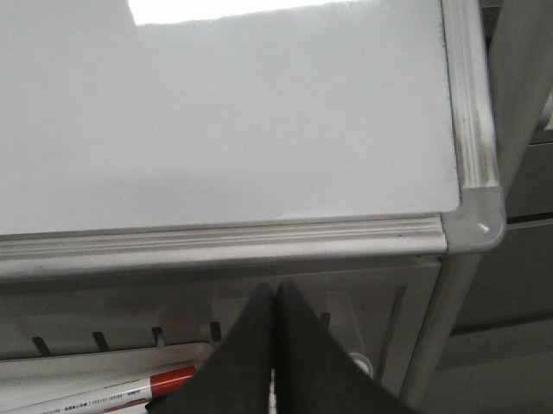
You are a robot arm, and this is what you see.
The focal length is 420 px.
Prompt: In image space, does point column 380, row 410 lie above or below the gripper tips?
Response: below

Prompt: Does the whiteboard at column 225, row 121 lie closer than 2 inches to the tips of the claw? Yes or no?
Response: no

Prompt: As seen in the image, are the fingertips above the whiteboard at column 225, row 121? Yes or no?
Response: no

